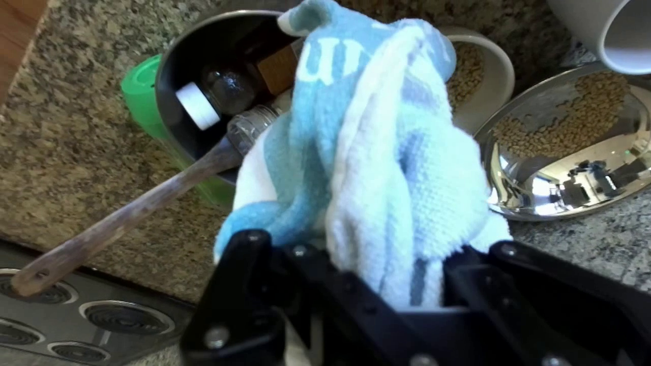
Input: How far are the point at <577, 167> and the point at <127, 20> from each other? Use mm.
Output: About 535 mm.
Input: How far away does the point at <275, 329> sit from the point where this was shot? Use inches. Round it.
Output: Looks like 3 in.
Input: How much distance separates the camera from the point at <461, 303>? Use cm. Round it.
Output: About 10 cm from the camera.
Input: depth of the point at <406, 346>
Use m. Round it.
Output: 0.07 m or so.
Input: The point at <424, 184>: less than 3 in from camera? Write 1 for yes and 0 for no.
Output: 0
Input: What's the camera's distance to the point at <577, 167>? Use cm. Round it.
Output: 46 cm, roughly.
